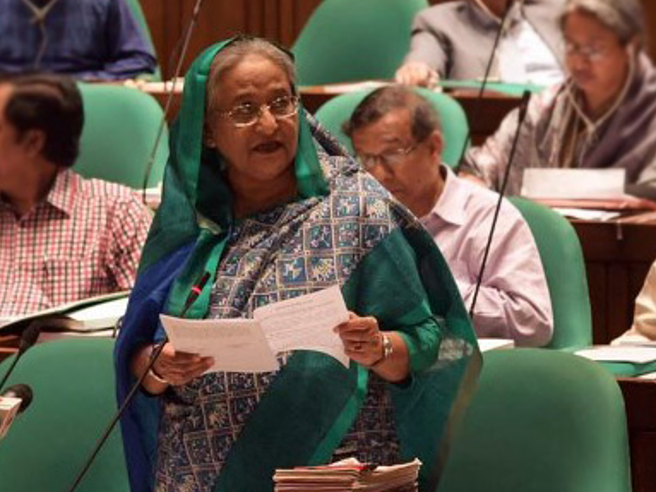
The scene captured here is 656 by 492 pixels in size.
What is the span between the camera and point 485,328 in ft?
25.5

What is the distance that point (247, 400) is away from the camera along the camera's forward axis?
242 inches

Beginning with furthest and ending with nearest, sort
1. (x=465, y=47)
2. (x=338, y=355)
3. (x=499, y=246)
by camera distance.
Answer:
(x=465, y=47) > (x=499, y=246) > (x=338, y=355)

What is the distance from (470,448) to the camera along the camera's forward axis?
6.62 meters

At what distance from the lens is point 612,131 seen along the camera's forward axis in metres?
9.78

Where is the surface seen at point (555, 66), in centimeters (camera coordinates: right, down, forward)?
(55, -44, 1021)

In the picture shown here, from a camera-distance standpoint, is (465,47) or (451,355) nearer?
(451,355)

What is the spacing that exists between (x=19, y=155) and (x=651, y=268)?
5.62 ft

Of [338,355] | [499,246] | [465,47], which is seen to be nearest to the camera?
[338,355]

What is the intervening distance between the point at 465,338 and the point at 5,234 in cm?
331

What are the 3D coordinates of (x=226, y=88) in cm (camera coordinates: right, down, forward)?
(-15, -23, 616)

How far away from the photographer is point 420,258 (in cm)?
610

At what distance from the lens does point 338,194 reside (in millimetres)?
6115

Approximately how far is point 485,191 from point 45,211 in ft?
4.58

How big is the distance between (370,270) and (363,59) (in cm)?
435

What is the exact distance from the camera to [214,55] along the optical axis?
6265 millimetres

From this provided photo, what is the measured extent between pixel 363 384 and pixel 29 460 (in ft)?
4.17

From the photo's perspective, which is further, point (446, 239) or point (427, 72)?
point (427, 72)

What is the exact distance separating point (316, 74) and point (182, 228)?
340 centimetres

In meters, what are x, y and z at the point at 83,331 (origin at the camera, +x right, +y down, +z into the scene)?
(-0.46, 0.16, 7.89)

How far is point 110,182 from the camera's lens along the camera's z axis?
9.51 meters

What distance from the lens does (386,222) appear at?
6.04 meters
